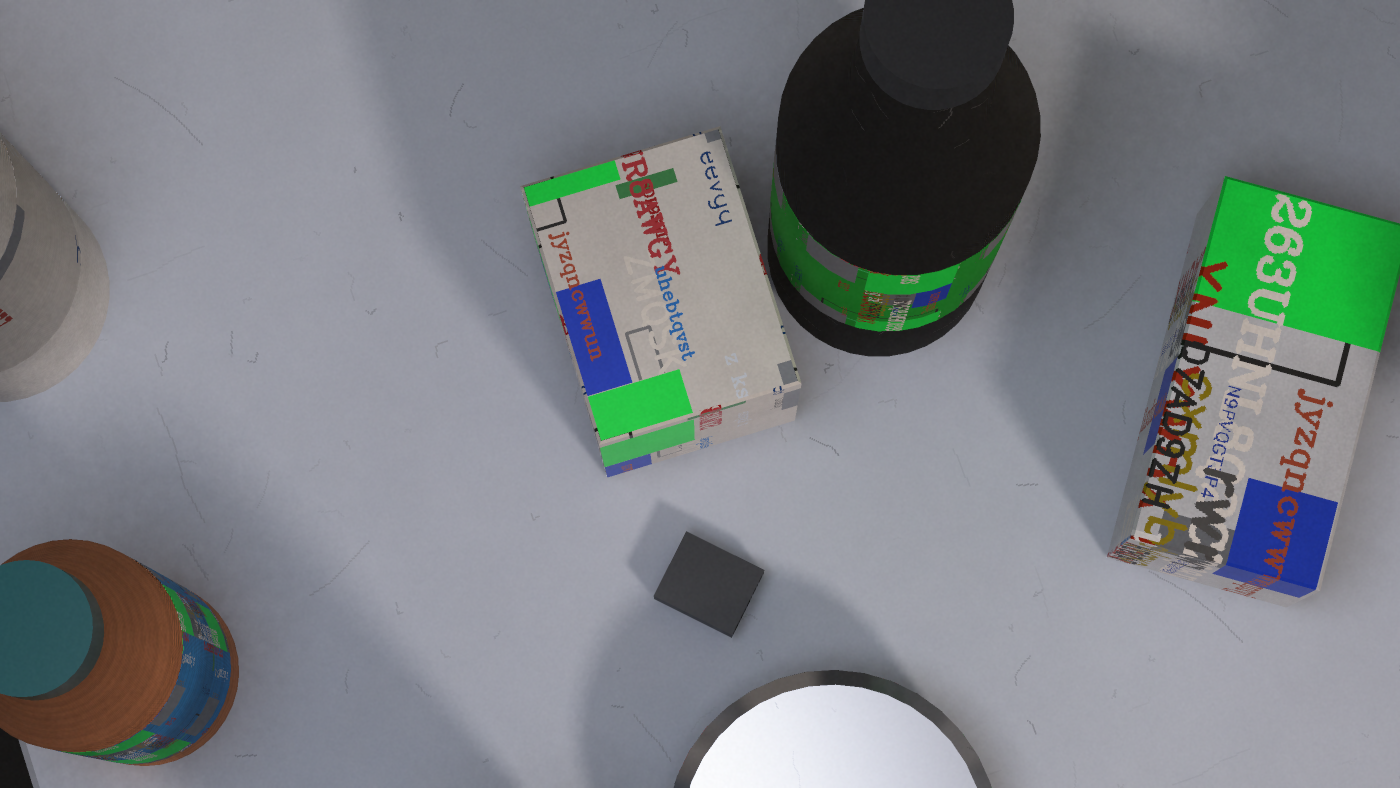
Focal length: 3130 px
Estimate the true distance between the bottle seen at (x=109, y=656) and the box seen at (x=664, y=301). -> 0.167 m
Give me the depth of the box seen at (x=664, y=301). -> 0.781 m
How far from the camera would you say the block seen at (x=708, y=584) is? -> 0.825 m
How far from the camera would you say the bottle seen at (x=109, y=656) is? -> 0.704 m
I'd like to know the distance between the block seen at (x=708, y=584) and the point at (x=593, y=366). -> 0.079 m
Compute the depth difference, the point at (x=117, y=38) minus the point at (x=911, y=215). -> 0.166 m
